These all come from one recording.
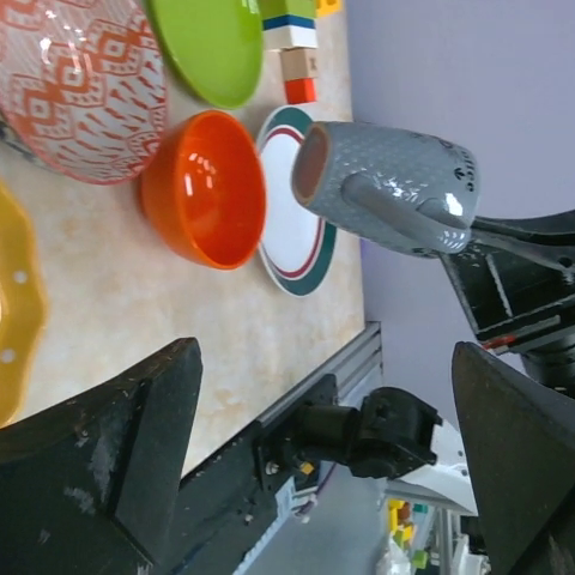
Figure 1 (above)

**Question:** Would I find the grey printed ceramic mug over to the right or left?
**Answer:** Right.

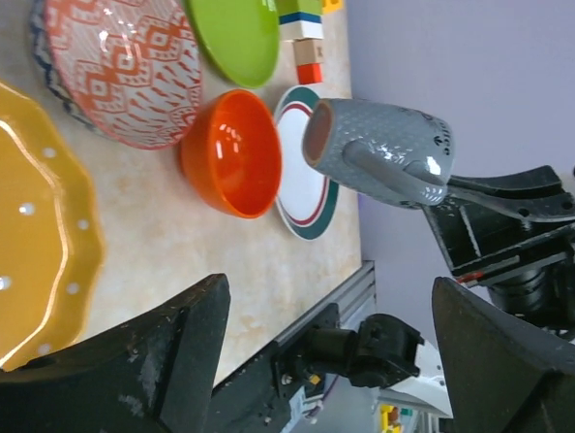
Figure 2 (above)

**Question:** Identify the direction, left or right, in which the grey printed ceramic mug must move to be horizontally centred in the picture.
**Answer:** Left.

